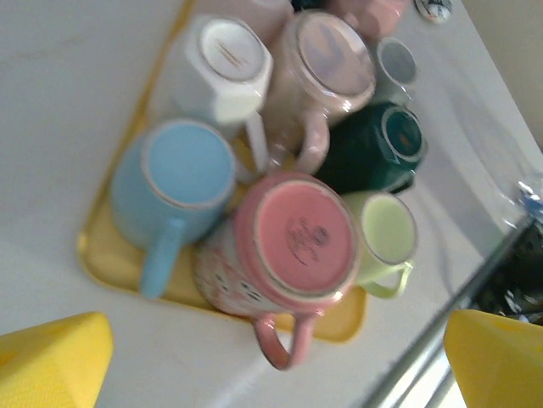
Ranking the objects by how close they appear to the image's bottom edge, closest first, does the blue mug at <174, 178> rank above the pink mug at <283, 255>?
no

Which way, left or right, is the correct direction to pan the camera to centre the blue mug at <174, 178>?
left

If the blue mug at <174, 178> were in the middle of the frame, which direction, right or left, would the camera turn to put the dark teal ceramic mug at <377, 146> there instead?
right

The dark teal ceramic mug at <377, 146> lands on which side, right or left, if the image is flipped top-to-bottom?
right

